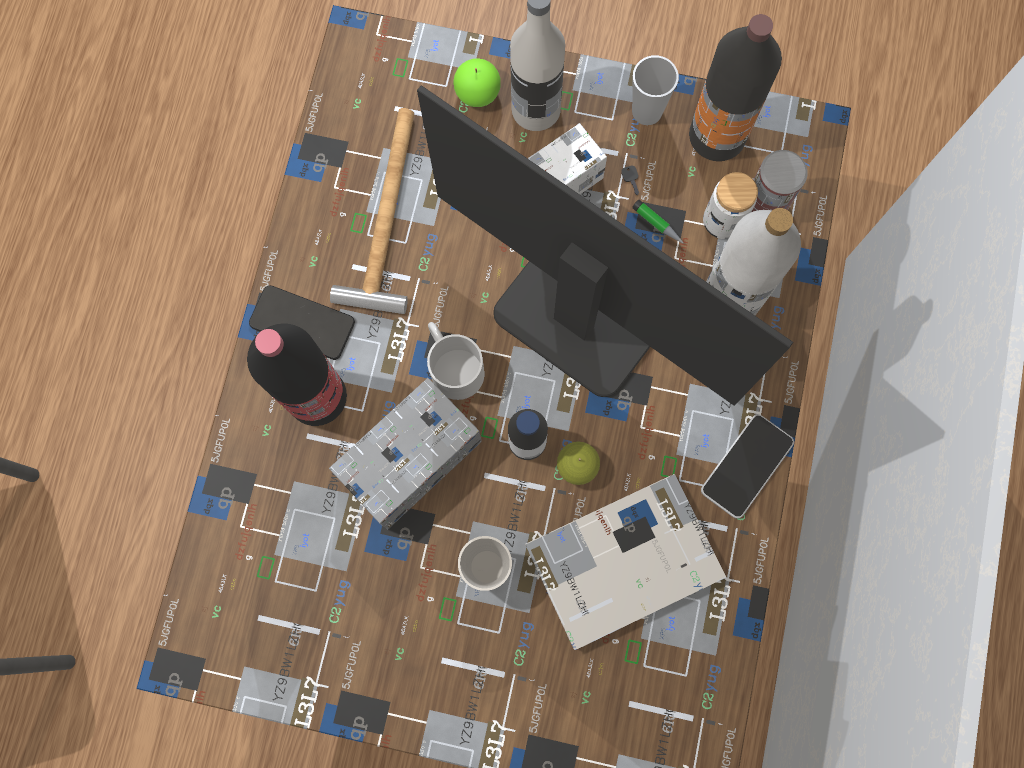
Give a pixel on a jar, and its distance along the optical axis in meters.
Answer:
[729,204], 1.518 meters

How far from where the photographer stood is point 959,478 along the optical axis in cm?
137.3

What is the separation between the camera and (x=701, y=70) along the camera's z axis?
93.66 inches

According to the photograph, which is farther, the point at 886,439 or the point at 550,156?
the point at 886,439

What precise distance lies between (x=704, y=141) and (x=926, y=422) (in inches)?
20.39

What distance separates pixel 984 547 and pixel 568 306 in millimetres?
600

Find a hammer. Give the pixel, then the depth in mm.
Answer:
(382, 231), 1613 mm

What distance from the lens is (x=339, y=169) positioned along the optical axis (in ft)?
5.454

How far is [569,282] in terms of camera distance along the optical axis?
1394 millimetres

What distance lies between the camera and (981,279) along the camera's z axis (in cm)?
144.8

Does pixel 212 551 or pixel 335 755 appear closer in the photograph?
pixel 212 551

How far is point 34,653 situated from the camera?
2120 mm

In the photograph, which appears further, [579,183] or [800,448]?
[800,448]

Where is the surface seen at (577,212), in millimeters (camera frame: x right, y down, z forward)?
(75, -196, 1243)

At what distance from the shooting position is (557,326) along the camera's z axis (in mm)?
1594

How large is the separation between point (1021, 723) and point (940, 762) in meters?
0.985

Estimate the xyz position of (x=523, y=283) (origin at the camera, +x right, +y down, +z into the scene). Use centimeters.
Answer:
(1.7, -14.8, 160.9)

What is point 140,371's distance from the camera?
2.242 m

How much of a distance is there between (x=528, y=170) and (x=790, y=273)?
0.559 metres
